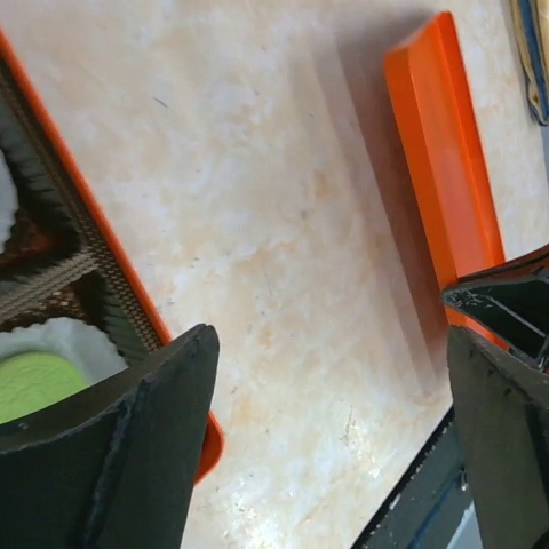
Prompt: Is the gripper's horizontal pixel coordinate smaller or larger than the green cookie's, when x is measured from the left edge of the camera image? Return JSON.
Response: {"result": "larger"}

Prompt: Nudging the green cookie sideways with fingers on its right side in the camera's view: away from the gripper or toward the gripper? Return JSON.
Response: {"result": "away from the gripper"}

